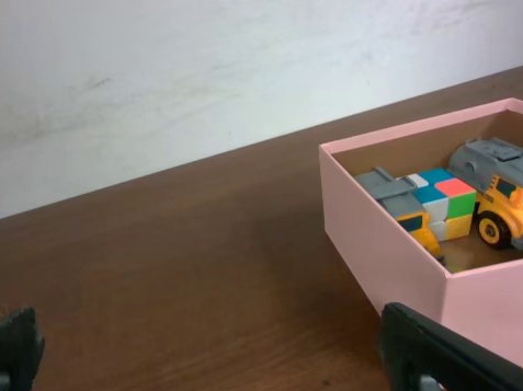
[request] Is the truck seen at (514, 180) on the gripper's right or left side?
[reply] Right.
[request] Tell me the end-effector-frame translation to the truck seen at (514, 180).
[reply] 245 millimeters to the right, 40 millimeters down and 192 millimeters forward.
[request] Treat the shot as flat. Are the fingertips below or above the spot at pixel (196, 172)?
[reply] Below.
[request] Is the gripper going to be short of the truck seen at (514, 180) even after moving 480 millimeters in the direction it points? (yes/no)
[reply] No.
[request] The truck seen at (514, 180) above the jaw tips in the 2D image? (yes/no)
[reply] Yes.
